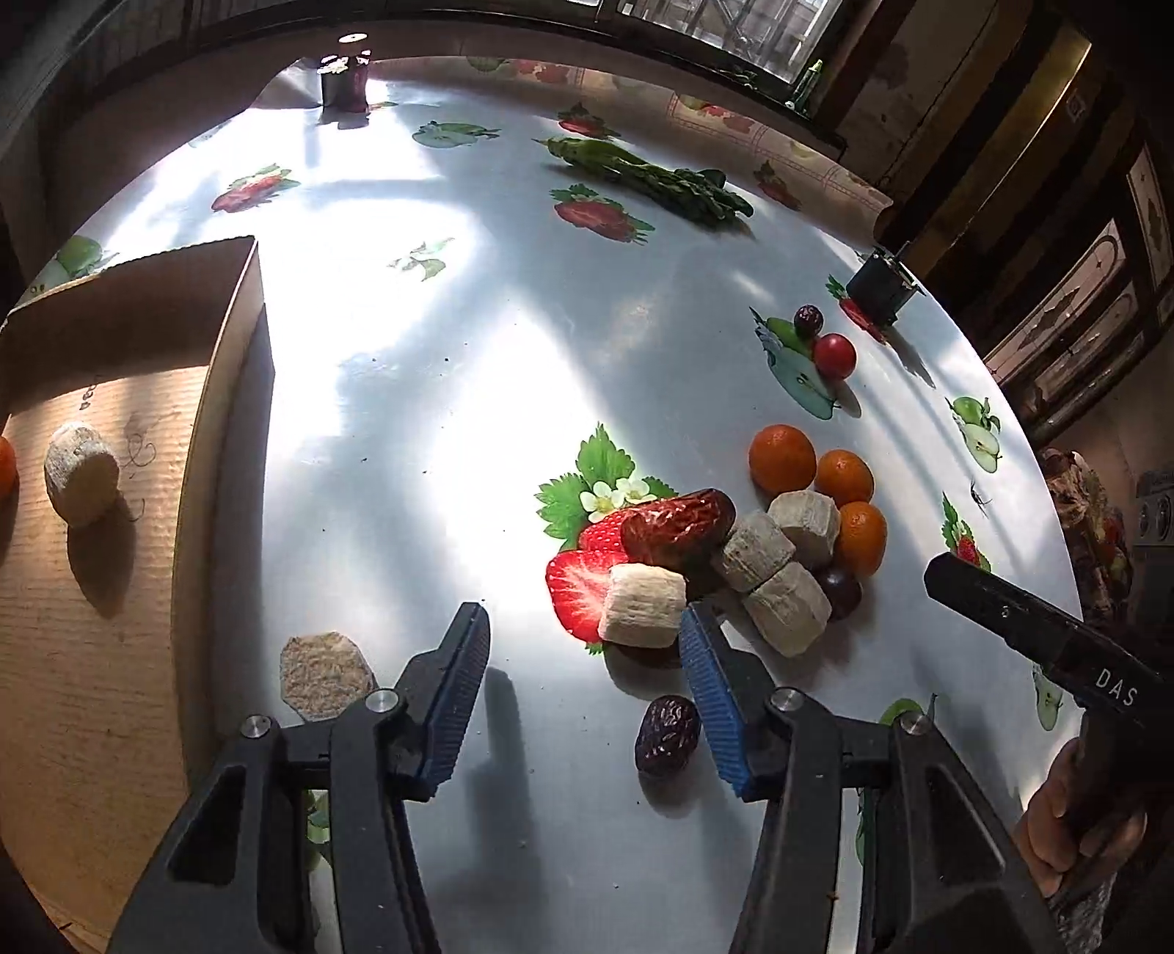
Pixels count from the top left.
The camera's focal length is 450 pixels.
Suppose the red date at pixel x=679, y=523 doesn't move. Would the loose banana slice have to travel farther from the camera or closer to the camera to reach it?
farther
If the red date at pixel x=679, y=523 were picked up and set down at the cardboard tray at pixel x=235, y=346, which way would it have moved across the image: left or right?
left
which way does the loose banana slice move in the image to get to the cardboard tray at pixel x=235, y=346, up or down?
up
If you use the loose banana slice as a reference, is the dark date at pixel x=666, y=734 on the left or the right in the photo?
right
